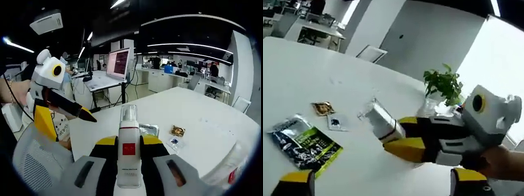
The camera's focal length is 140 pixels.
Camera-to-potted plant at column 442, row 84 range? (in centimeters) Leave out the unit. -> 108.1
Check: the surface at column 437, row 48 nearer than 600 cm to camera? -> Yes
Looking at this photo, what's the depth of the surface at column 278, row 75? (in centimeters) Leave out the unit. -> 39.5
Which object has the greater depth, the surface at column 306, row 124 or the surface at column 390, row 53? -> surface at column 390, row 53
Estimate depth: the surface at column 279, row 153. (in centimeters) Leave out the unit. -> 19.4
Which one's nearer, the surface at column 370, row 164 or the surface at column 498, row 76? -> surface at column 370, row 164
